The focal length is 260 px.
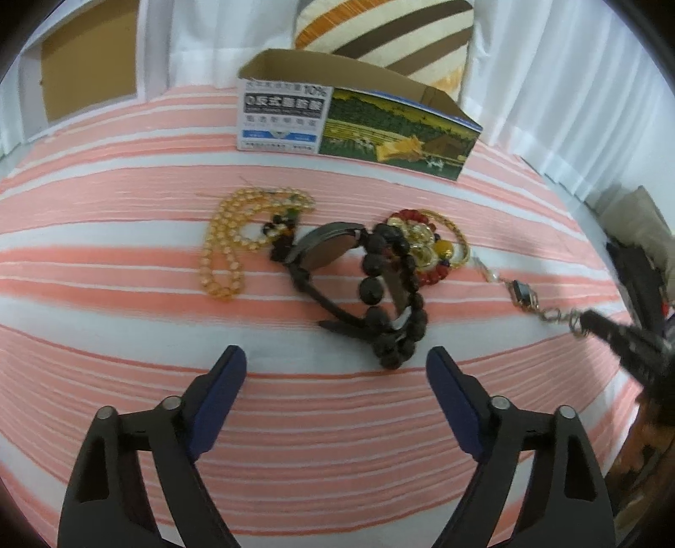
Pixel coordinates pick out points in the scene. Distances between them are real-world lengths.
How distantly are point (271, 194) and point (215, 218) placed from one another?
5.0cm

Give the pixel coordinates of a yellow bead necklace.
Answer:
(226, 245)

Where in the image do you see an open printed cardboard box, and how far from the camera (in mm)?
[359,114], 219 mm

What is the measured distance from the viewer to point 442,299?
0.172 m

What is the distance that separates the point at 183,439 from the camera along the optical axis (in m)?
0.055

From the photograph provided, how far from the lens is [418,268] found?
0.173m

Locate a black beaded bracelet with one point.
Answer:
(386,295)

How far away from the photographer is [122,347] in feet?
0.335

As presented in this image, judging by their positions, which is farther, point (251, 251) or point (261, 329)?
point (251, 251)

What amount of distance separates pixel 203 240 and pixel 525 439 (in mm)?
195

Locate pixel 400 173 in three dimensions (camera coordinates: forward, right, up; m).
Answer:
(0.272, 0.073, 0.119)

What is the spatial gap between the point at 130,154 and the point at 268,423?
0.310m

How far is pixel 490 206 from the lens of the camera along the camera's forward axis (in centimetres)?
29.1

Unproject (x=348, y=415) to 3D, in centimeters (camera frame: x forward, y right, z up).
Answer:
(11.4, 0.6, -6.6)

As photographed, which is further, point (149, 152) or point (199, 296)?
point (149, 152)

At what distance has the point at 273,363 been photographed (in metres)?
0.122

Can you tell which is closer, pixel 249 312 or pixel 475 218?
pixel 249 312

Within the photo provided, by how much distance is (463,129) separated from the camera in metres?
0.233

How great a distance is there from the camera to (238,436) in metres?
0.096

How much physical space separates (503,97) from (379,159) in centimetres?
50.1
